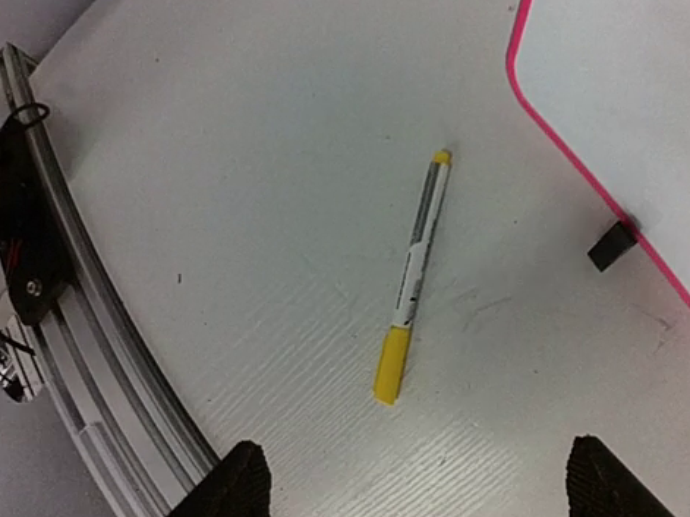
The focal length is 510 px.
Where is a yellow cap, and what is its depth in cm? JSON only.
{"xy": [391, 363], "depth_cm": 26.1}
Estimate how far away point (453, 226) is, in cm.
28.1
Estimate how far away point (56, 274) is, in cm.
30.8
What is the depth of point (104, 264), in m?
0.324
